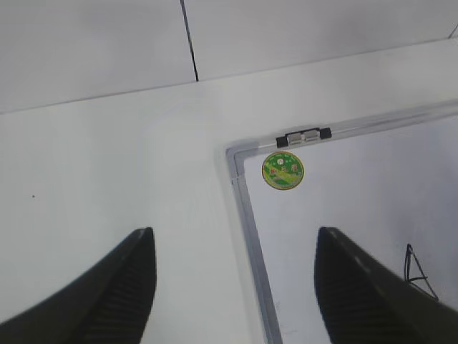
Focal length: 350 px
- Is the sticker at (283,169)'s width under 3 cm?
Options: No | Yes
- No
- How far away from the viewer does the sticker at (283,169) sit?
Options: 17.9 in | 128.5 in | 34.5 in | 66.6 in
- 17.9 in
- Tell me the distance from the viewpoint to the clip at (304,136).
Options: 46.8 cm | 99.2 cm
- 46.8 cm
